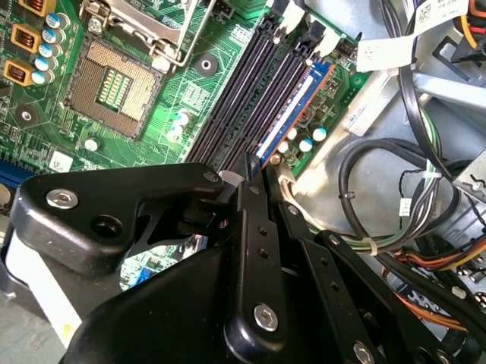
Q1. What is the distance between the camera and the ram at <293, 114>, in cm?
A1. 16.0 cm.

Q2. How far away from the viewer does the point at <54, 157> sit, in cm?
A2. 18.1 cm.

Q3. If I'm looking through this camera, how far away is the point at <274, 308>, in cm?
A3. 6.6 cm.

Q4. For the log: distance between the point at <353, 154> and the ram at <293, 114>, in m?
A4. 0.058 m.

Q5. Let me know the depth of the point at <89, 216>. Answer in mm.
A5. 69 mm.

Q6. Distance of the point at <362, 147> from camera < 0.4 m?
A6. Yes.

